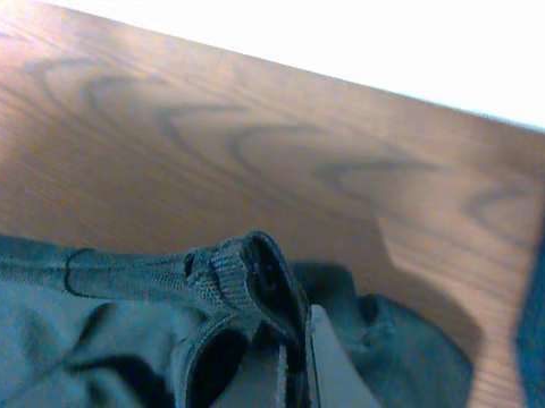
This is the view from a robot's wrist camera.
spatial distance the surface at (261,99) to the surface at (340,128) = 9.2 cm
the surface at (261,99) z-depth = 39.6 cm
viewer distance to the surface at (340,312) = 31.0 cm
